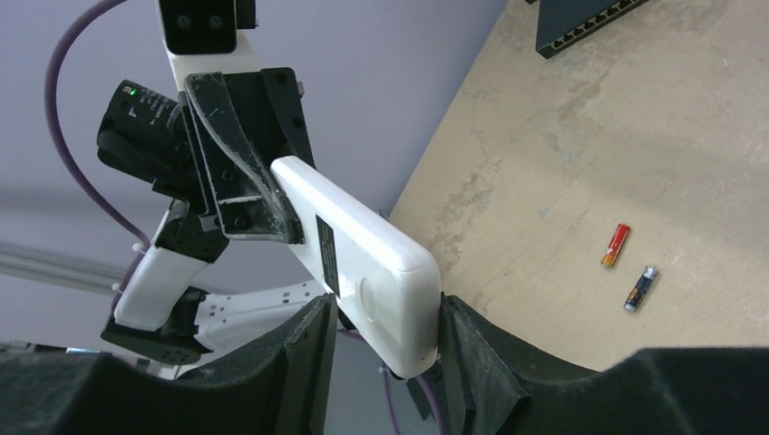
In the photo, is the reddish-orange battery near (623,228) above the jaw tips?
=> yes
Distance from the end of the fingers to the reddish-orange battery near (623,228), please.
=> 31.7 centimetres
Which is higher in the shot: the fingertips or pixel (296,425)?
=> the fingertips
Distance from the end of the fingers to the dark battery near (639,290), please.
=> 29.5 centimetres
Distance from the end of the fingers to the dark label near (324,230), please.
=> 4.2 centimetres
